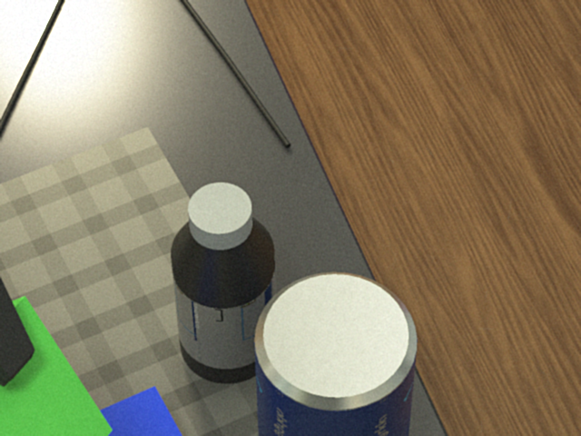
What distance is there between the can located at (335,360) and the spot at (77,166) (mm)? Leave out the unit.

265

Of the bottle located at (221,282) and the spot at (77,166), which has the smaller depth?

bottle located at (221,282)

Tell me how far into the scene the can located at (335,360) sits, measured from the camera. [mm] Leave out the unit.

825

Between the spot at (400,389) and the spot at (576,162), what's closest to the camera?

spot at (400,389)

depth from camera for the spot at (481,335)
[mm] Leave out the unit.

1729

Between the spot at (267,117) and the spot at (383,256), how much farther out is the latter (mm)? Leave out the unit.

737

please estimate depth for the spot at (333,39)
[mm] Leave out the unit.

1949

